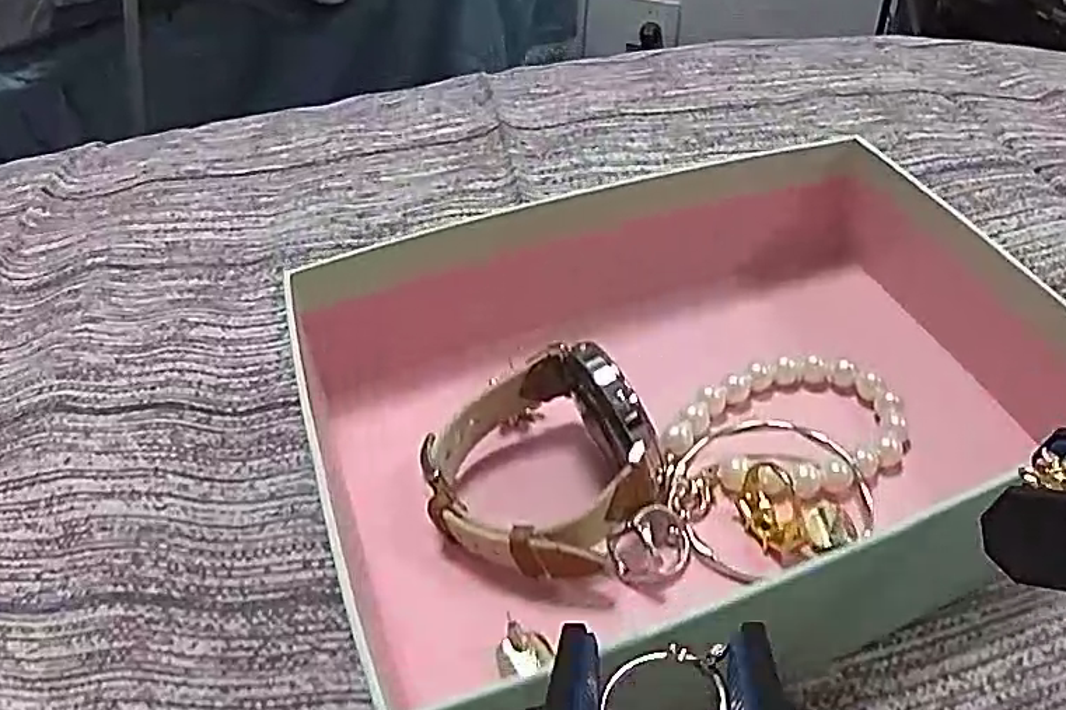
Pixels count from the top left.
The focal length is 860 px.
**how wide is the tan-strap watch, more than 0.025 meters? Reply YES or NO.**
YES

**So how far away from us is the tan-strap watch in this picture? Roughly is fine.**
Its depth is about 0.22 meters.

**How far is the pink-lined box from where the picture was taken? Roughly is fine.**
Around 0.29 meters.

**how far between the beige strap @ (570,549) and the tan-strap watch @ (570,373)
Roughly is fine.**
Roughly 0.05 meters in a straight line.

